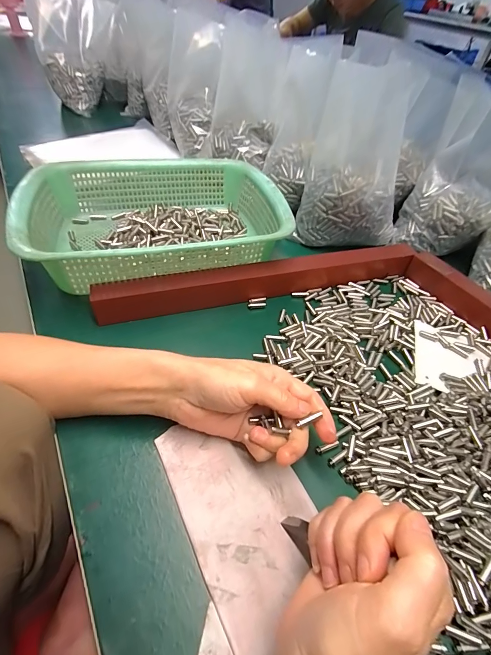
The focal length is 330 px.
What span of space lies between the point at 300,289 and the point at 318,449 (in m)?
0.200

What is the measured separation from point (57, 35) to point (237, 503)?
3.218 ft

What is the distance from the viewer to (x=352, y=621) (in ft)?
0.456

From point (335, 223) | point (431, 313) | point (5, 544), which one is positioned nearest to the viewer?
point (5, 544)

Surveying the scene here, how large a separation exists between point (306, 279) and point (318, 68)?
0.284 meters

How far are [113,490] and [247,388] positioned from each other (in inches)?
4.99

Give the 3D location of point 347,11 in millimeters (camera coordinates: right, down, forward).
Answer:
(360, -1111, 1093)

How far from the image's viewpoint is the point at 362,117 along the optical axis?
412mm

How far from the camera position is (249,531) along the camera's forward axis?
0.238 m

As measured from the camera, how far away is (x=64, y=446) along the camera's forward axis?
0.269m

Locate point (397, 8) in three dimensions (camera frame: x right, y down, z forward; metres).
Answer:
(0.525, -1.097, 1.060)

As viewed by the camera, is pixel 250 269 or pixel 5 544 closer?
pixel 5 544

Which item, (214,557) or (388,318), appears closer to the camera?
(214,557)

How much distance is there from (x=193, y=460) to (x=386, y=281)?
330mm

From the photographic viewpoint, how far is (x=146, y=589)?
8.53 inches

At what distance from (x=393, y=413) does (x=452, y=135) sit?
0.370m

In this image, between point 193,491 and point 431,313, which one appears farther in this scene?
point 431,313

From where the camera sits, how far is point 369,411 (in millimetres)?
297

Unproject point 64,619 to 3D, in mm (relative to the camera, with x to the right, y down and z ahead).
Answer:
(-193, 312, 375)

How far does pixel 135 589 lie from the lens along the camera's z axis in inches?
8.51

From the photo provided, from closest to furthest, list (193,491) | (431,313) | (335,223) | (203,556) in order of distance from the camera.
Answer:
(203,556)
(193,491)
(431,313)
(335,223)

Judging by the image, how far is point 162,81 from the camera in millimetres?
660

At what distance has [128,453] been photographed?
272 mm
